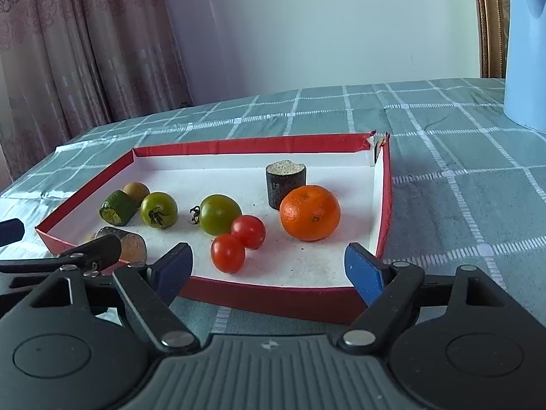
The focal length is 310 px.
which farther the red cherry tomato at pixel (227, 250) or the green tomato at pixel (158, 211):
green tomato
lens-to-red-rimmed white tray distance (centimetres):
20.1
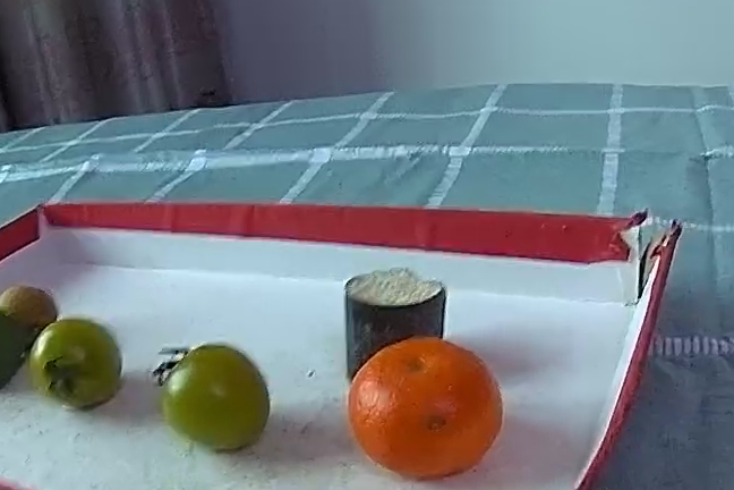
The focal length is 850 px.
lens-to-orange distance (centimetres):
24.0
